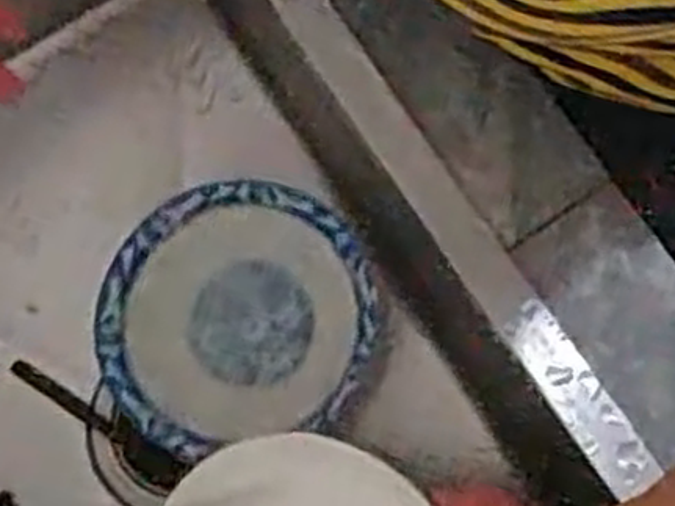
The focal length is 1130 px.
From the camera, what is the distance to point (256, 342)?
2.293ft

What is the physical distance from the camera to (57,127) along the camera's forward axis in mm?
749

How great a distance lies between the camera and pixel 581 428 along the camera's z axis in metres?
0.497

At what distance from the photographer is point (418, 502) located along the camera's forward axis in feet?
2.004

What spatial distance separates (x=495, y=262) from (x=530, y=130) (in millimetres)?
64

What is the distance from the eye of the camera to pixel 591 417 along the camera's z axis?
1.629 ft

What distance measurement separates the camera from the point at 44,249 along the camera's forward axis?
742 mm

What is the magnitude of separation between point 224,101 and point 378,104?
230 mm

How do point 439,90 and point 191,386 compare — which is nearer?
point 439,90

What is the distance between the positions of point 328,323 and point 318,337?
0.41 inches

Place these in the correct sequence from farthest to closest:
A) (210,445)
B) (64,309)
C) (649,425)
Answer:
(64,309) → (210,445) → (649,425)

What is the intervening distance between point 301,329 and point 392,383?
6.6cm

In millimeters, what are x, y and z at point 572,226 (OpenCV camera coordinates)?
(108, -12, 512)

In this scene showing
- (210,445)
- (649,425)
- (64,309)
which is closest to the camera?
(649,425)

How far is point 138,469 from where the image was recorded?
27.68 inches

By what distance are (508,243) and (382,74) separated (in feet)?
0.326

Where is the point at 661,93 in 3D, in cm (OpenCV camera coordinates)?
(13.7, -6.7, 46.4)

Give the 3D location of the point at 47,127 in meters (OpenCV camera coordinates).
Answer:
(-0.186, -0.082, 0.748)

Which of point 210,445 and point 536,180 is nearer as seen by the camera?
point 536,180

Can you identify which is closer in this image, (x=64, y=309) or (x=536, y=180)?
(x=536, y=180)

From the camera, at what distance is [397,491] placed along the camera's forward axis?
62.0 centimetres

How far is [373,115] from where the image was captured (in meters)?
0.528

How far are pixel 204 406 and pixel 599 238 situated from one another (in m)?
0.279
